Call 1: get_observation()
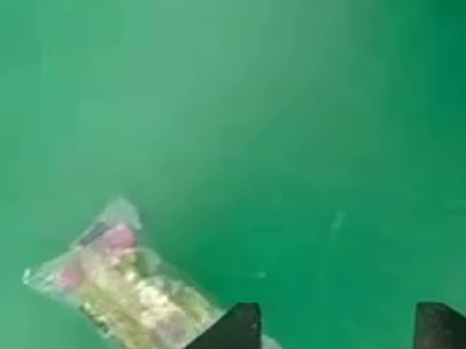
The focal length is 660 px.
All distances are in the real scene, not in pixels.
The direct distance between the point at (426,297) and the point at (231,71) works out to 9.2 centimeters.
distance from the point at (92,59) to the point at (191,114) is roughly 3.3 centimeters
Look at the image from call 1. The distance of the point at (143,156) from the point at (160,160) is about 0.5 centimeters.
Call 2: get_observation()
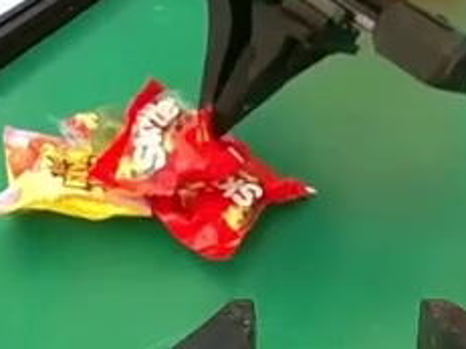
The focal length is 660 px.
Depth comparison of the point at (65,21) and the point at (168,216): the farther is the point at (65,21).
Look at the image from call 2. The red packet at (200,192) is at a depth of 28.9 centimeters.
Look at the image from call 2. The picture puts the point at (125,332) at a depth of 26.0 centimeters.
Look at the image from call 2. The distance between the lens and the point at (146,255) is 29.0 centimeters.
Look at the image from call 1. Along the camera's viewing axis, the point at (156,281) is 19.1 centimeters out.
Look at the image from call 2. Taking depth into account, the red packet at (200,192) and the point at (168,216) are 1.8 centimeters apart.
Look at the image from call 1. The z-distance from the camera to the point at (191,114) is 19.8 centimeters.
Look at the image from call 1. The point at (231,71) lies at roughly 19.9 centimeters from the camera.
